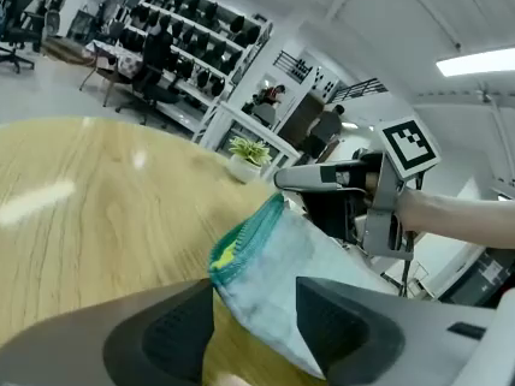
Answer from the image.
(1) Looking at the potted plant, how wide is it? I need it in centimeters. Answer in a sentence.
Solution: Edge to edge, the potted plant spans 7.4 centimetres.
